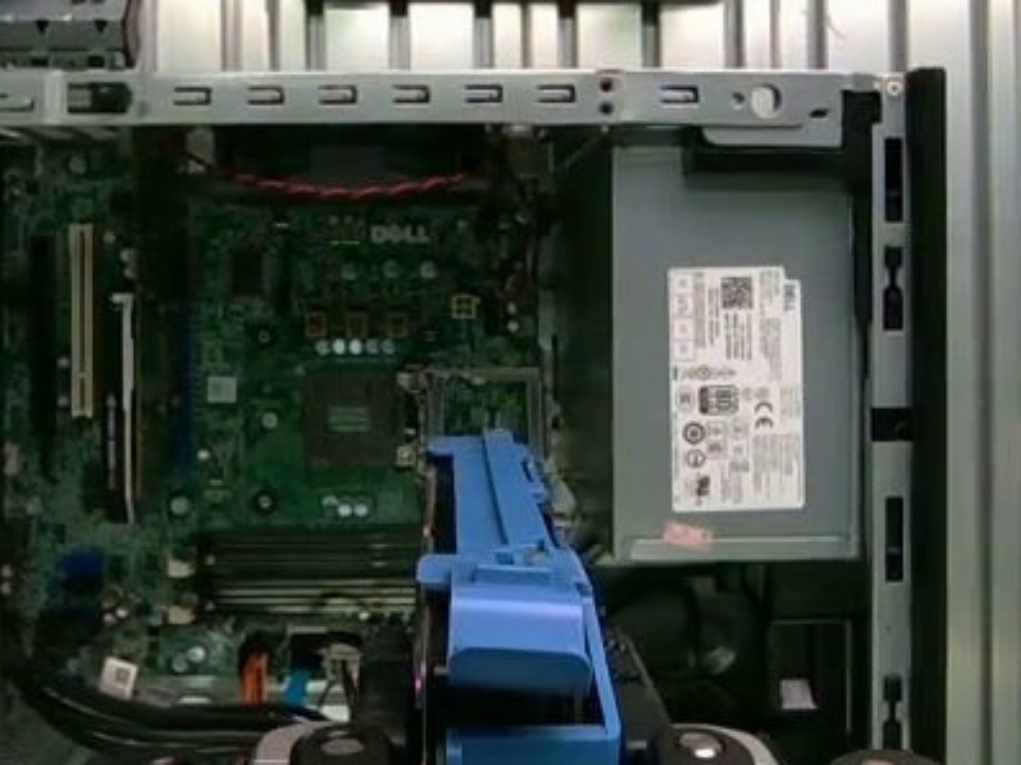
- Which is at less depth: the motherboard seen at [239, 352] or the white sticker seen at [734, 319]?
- the white sticker
